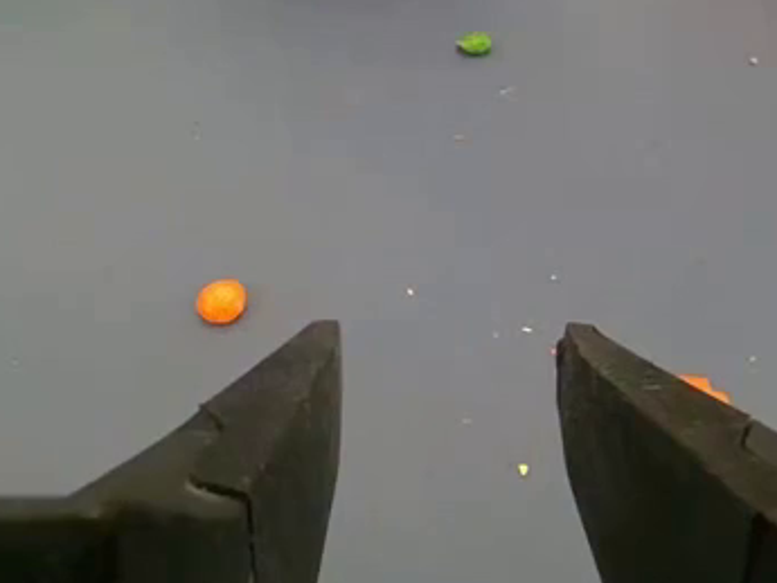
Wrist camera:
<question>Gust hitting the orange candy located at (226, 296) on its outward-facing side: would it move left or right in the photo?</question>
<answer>right</answer>
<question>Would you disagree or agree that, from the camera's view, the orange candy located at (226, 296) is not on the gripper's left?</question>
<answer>disagree</answer>
